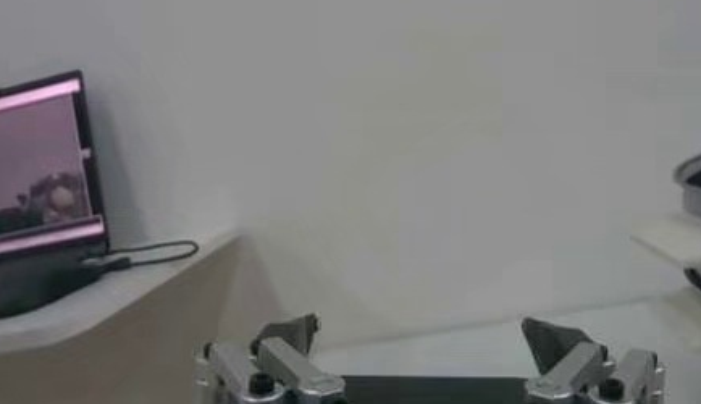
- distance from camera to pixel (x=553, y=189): 66.9 cm.
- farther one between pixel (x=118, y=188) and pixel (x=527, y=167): Pixel (x=118, y=188).
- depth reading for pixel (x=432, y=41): 67.6 cm.
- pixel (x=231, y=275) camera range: 79.2 cm.
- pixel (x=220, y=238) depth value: 72.0 cm.
